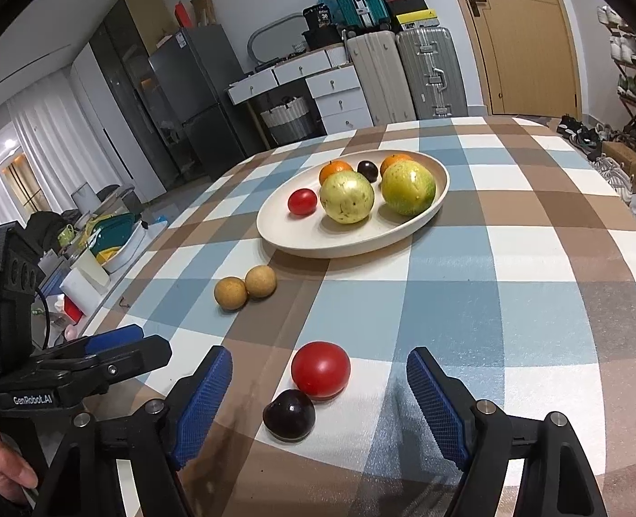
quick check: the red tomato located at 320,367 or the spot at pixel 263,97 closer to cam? the red tomato located at 320,367
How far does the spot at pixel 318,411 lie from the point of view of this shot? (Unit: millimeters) 155 mm
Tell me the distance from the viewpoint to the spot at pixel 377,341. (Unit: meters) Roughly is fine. 0.18 m
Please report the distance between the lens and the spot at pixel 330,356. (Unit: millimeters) 151 mm
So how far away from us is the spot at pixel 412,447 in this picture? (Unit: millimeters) 119 mm
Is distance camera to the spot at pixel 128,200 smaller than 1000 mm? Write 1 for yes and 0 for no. 0
